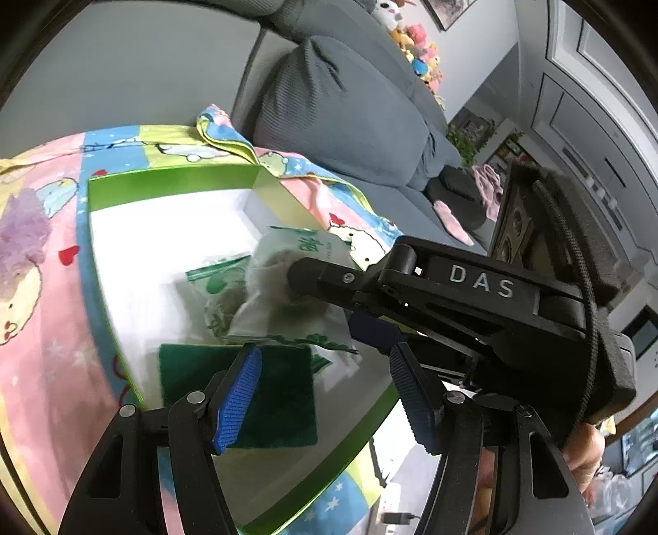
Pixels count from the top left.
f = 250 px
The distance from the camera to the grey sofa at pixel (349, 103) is 485 mm.
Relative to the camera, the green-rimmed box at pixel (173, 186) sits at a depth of 210 mm.
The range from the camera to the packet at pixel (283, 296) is 131 mm.
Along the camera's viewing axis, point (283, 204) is 270 mm out.
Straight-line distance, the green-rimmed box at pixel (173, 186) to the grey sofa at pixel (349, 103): 471 mm.
